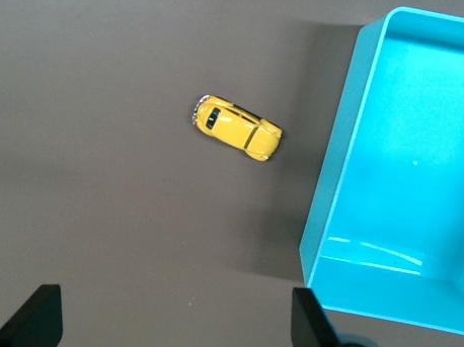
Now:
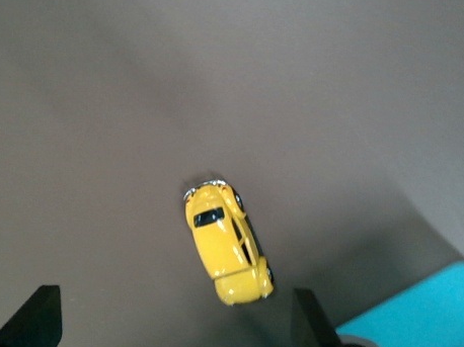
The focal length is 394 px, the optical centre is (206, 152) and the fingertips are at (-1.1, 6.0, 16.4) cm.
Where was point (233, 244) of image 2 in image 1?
[239, 121]
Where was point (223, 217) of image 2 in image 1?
[220, 111]
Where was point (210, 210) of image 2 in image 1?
[211, 114]
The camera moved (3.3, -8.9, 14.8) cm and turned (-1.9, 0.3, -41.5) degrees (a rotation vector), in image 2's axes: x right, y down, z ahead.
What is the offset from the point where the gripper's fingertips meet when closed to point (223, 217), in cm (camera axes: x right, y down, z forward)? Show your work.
Match in image 1: (220, 111)
Lens distortion: small
With the camera's turn undone = (220, 111) rotated by (1.9, -0.3, 41.5) degrees = (246, 118)
Disparity in y = 118 - 217 = -99 px
Pixels from centre = 118 - 152 = -34 px
Depth = (focal length × move down - pixels from centre × move ahead) / disparity = (394 × (-8.9) - (-34) × 14.8) / (-99) = (-3506.6 - (-503.2)) / (-99) = -3003.4 / (-99) = 30.3 cm
Right of the camera = (x - centre x) × depth / focal length = (223 - 206) × 30.3 / 394 = 1.3 cm
Down from the camera = (y - centre y) × depth / focal length = (217 - 152) × 30.3 / 394 = 5.0 cm
Offset = (right, down, depth) - fingertips = (1.3, 5.0, 30.3) - (-1.1, 6.0, 16.4) = (2.4, -1.0, 13.9) cm
Between the fingers? no
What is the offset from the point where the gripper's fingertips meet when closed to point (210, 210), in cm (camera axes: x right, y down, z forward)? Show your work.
Match in image 1: (211, 114)
Lens distortion: small
With the camera's turn undone = (211, 114) rotated by (1.9, -0.3, 41.5) degrees = (238, 114)
Disparity in y = 114 - 210 = -96 px
Pixels from centre = 114 - 152 = -38 px
Depth = (focal length × move down - pixels from centre × move ahead) / disparity = (394 × (-8.9) - (-38) × 14.8) / (-96) = (-3506.6 - (-562.4)) / (-96) = -2944.2 / (-96) = 30.7 cm
Right of the camera = (x - centre x) × depth / focal length = (210 - 206) × 30.7 / 394 = 0.3 cm
Down from the camera = (y - centre y) × depth / focal length = (210 - 152) × 30.7 / 394 = 4.5 cm
Offset = (right, down, depth) - fingertips = (0.3, 4.5, 30.7) - (-1.1, 6.0, 16.4) = (1.4, -1.5, 14.3) cm
Between the fingers? no
